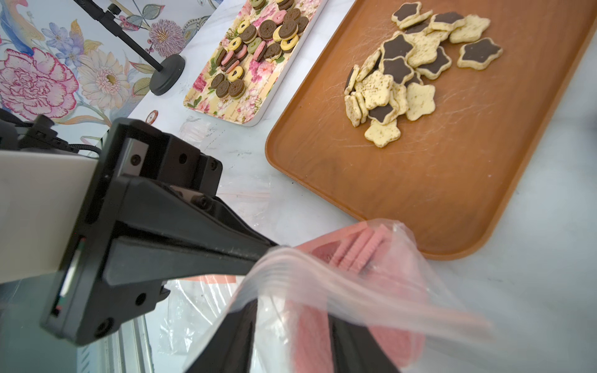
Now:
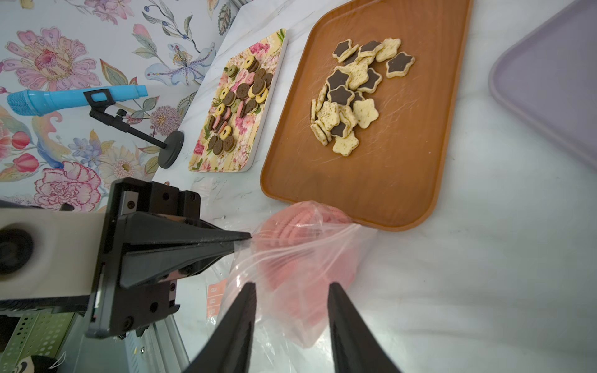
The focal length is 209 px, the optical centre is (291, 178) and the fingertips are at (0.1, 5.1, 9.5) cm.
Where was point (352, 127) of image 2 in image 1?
[398, 115]
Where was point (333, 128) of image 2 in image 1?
[375, 108]
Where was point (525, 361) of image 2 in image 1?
out of view
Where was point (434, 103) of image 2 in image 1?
[515, 116]
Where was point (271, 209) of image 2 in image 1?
[271, 180]
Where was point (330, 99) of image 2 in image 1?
[383, 69]
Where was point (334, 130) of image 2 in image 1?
[374, 110]
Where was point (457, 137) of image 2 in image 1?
[531, 168]
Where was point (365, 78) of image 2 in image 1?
[432, 57]
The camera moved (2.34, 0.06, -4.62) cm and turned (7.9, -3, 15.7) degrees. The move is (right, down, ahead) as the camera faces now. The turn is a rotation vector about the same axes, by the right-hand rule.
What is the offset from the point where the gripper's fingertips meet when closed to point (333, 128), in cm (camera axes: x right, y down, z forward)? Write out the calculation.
Same point in image 1: (375, 108)
Lens distortion: small
With the camera's turn undone = (375, 108) rotated by (-7.9, 3, -15.7) degrees = (366, 117)
Disparity in x = 366 − 333 = 33 px
Pixels from centre = 366 − 291 = 75 px
Depth = (focal length × move right − pixels from centre × move ahead) ÷ disparity = (209 × 2.34 − 75 × (-4.62)) ÷ 33 = (489.06 − (-346.5)) ÷ 33 = 835.56 ÷ 33 = 25.3 cm
Right of the camera ≈ 5.1 cm
Down from the camera ≈ -5.7 cm
Offset = (right, down, depth) − fingertips = (5.1, -5.7, 25.3) − (0.1, 5.1, 9.5) = (5.0, -10.8, 15.8) cm
Between the fingers? no
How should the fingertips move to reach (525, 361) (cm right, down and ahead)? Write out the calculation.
Same point in image 1: out of view, so can't triangulate
Depth by eye ≈ 12.7 cm
Right of the camera ≈ 14.2 cm
Down from the camera ≈ 10.4 cm
Offset = (right, down, depth) − fingertips = (14.2, 10.4, 12.7) − (0.1, 5.1, 9.5) = (14.1, 5.3, 3.2) cm
Between the fingers? no
